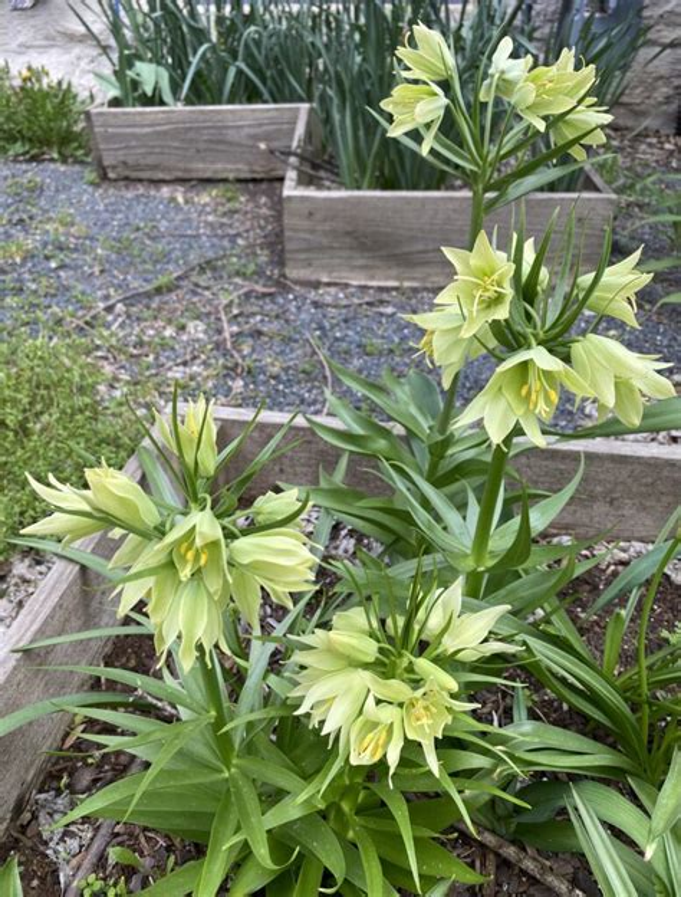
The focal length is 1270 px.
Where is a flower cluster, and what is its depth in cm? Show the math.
Position in the image: (187, 542)
Opposite edges: (29, 479), (308, 588)
Size in pixels = sqrt((308 - 29)^2 + (588 - 479)^2) = 300 px
Physical size ≈ 15.1 cm
Depth = focal length * physical size / size in pixels = 1270 * 15.1 / 300 = 63.9 cm
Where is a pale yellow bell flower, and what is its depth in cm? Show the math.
Position in the image: (523, 394)
Opposite edges: (459, 426), (571, 368)
Size in pixels = sqrt((571 - 459)^2 + (426 - 368)^2) = 126 px
Physical size ≈ 6.8 cm
Depth = focal length * physical size / size in pixels = 1270 * 6.8 / 126 = 68.5 cm
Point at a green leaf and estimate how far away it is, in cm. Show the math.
Position in the image: (134, 683)
Opposite edges: (38, 667), (203, 709)
Size in pixels = sqrt((203 - 38)^2 + (709 - 667)^2) = 170 px
Physical size ≈ 10.4 cm
Depth = focal length * physical size / size in pixels = 1270 * 10.4 / 170 = 77.7 cm
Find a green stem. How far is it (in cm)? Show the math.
Position in the image: (487, 518)
Opposite edges: (470, 597), (506, 437)
Size in pixels = sqrt((506 - 470)^2 + (597 - 437)^2) = 164 px
Physical size ≈ 10.2 cm
Depth = focal length * physical size / size in pixels = 1270 * 10.2 / 164 = 79.0 cm
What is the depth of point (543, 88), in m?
0.830
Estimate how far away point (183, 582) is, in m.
0.641
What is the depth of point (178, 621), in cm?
63.6
